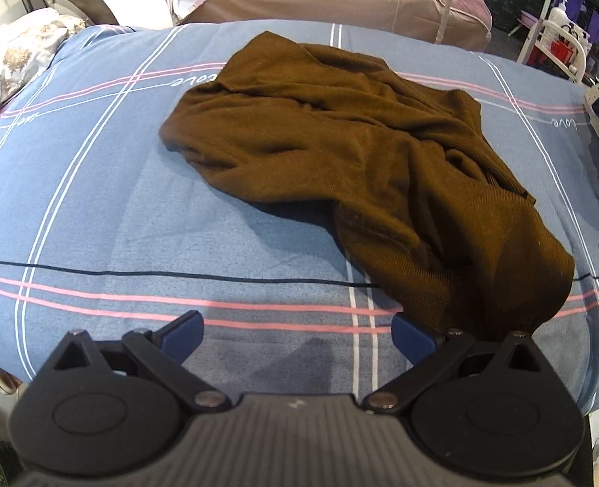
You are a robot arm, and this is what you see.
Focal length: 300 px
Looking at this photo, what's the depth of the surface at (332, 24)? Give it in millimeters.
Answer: about 402 millimeters
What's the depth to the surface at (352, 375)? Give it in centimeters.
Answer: about 16.6 centimeters
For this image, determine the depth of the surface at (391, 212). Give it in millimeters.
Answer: about 209 millimeters
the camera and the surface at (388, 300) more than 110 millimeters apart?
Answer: yep
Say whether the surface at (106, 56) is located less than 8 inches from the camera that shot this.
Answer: nope
